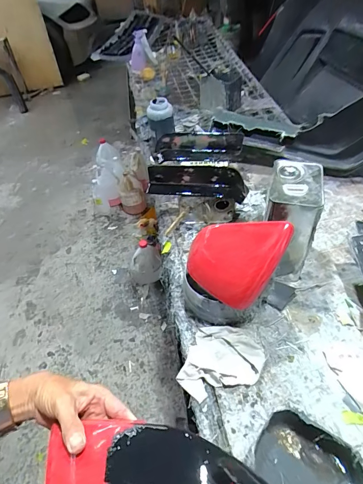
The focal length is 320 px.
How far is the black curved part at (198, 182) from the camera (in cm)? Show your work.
Opposite edges: (148, 176), (246, 186)
Physical span ≈ 27.1 cm
Span in pixels = √((246 - 148)² + (186 - 176)²) = 99 px
Distance from the camera = focal length · physical span / span in pixels = 320 · 27.1 / 99 = 87.6 cm
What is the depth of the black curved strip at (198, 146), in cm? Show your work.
Opposite edges: (155, 148), (242, 145)
Physical span ≈ 26.8 cm
Span in pixels = √((242 - 155)² + (148 - 145)²) = 87 px
Distance from the camera = focal length · physical span / span in pixels = 320 · 26.8 / 87 = 98.6 cm
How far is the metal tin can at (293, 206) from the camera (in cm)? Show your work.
Opposite edges: (306, 162), (291, 281)
Physical span ≈ 28.3 cm
Span in pixels = √((306 - 291)² + (281 - 162)²) = 120 px
Distance from the camera = focal length · physical span / span in pixels = 320 · 28.3 / 120 = 75.5 cm
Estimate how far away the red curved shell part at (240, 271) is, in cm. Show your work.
Opposite edges: (187, 257), (282, 257)
Physical span ≈ 19.0 cm
Span in pixels = 282 - 187 = 95 px
Distance from the camera = focal length · physical span / span in pixels = 320 · 19.0 / 95 = 64.0 cm
